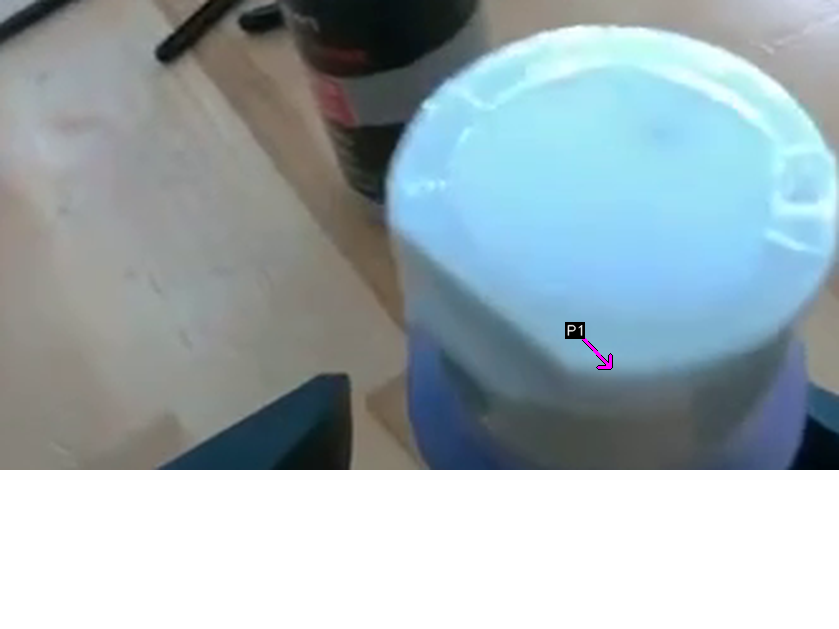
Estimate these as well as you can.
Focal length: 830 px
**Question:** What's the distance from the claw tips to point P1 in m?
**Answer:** 0.057

